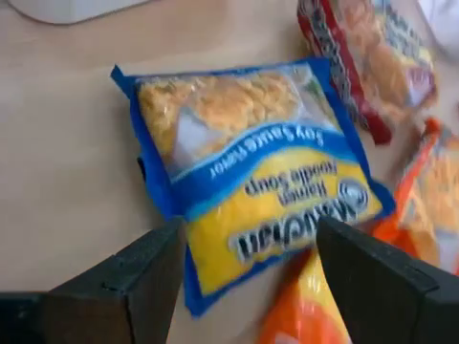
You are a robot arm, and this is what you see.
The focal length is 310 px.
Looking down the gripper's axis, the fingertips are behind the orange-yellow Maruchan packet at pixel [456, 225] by 8 cm.
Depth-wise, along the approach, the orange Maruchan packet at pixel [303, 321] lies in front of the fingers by 2 cm.
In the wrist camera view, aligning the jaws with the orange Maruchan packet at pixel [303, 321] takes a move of 3 cm to the right and 6 cm down.
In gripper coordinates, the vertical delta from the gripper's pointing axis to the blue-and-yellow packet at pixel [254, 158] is 1 cm up.
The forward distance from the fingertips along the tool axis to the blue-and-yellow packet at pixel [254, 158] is 5 cm.
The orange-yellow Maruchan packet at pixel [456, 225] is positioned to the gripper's right.
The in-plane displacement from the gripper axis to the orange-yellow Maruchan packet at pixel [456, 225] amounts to 14 cm to the right and 4 cm down.
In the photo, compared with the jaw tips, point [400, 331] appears lower.
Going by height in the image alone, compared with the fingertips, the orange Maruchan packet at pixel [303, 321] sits lower.
